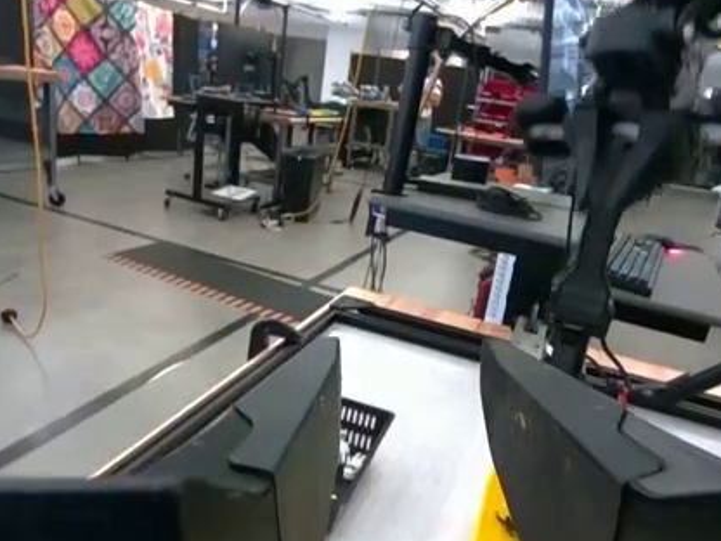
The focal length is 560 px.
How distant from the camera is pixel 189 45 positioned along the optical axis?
5674 millimetres

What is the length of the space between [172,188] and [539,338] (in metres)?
4.79

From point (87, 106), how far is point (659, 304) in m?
5.72

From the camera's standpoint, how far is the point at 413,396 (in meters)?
0.73

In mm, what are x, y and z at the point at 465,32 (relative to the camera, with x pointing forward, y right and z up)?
(1268, 239, 542)

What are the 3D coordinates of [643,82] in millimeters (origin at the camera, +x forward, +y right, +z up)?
(401, 205, 136)

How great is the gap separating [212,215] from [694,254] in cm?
388.5

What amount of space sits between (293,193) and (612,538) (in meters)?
4.88

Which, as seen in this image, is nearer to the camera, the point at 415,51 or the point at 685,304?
the point at 685,304

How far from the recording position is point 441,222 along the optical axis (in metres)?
1.24

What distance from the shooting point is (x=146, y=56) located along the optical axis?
5.65m

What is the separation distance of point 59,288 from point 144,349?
0.82 m

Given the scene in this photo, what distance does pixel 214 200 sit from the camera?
474.6 cm

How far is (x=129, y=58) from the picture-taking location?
5559 mm

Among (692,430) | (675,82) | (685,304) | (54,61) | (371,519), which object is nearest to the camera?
(675,82)

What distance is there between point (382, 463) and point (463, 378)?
0.806 feet

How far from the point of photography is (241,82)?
465.0 centimetres

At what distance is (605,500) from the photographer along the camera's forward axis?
6.3 cm

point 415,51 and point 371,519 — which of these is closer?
point 371,519

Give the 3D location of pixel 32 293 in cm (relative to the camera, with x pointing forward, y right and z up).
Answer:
(291.0, -171.0, -12.2)

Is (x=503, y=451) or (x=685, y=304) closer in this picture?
(x=503, y=451)

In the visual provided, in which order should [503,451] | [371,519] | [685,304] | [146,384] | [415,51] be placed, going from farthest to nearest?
[146,384], [415,51], [685,304], [371,519], [503,451]

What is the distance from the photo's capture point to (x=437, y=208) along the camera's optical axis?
1249 mm
